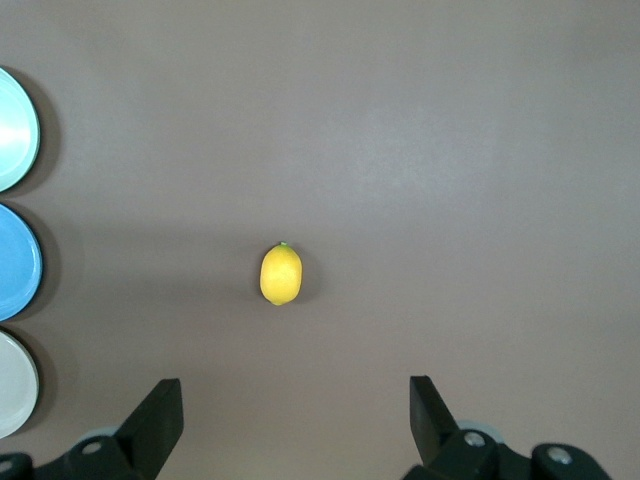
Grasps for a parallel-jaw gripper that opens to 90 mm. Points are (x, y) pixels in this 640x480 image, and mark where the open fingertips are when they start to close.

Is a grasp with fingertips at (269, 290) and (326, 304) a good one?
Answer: No

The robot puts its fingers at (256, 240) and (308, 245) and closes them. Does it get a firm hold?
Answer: No

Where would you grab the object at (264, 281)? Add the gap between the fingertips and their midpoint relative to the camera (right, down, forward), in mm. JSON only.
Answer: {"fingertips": [[255, 274], [308, 275]], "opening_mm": 78, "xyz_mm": [-60, 49, 573]}

